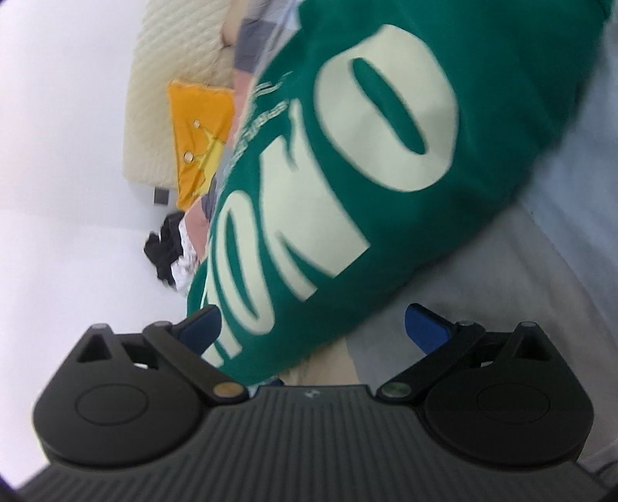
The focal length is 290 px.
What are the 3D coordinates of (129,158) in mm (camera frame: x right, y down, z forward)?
(-915, -396, 1154)

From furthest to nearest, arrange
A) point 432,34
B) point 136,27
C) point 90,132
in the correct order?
point 90,132
point 136,27
point 432,34

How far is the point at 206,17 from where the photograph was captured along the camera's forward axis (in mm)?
770

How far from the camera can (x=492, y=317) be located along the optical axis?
0.400 ft

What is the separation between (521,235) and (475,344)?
7.2cm

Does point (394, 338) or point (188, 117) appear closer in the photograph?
point (394, 338)

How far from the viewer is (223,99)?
2.986 ft

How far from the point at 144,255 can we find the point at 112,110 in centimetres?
88.4

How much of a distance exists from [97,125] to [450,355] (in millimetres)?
1565

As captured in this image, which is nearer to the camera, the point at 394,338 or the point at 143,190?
the point at 394,338

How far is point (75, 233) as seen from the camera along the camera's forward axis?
1.329 meters

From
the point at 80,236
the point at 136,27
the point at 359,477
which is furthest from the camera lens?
the point at 80,236

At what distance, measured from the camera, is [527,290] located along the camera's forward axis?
106 mm

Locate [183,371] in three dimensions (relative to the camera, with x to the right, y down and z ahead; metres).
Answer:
(-0.034, 0.034, 0.062)

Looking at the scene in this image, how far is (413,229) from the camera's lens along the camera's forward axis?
0.369 ft

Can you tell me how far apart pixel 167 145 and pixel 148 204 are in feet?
1.685

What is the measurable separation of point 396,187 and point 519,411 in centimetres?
9.0

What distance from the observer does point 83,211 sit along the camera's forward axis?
133.0cm

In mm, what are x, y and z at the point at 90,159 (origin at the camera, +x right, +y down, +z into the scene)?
(-1191, -421, 1124)

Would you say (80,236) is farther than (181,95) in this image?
Yes

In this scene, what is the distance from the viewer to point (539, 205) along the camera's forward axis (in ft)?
0.342

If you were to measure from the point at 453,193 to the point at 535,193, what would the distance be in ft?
0.174

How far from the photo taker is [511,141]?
8.6 centimetres
